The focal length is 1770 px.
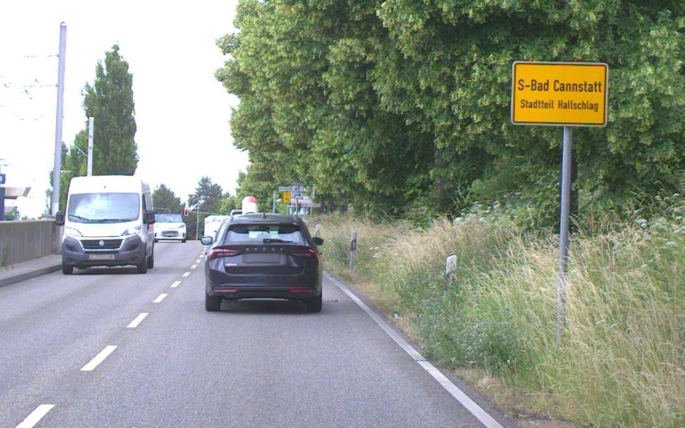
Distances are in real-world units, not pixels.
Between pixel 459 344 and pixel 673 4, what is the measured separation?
7.51 metres

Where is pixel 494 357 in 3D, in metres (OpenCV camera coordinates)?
(1.48, 1.39, 17.29)

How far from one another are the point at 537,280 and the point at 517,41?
4968mm

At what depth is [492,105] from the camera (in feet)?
73.7

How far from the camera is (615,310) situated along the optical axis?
16.4m

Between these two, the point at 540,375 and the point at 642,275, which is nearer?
the point at 540,375

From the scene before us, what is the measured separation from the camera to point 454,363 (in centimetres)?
1780

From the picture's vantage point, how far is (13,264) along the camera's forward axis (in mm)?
40632

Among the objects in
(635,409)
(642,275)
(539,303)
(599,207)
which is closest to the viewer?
(635,409)

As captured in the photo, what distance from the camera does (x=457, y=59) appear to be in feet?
75.9

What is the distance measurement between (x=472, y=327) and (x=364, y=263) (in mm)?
23845

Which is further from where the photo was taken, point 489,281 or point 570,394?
point 489,281

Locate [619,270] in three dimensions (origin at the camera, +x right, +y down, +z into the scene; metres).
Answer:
(2.98, 0.60, 19.16)

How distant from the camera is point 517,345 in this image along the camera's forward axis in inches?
673

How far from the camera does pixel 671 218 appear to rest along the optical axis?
74.1 ft

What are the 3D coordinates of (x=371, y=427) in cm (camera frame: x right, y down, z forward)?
(21, 153, 1278)

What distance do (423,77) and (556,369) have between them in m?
8.92

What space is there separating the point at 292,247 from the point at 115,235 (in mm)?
18859

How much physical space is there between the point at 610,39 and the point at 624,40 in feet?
0.91

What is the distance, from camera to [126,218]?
43.9 meters

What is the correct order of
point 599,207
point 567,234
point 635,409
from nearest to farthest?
1. point 635,409
2. point 567,234
3. point 599,207

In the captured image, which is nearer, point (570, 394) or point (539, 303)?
point (570, 394)

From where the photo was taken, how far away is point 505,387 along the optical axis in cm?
1562
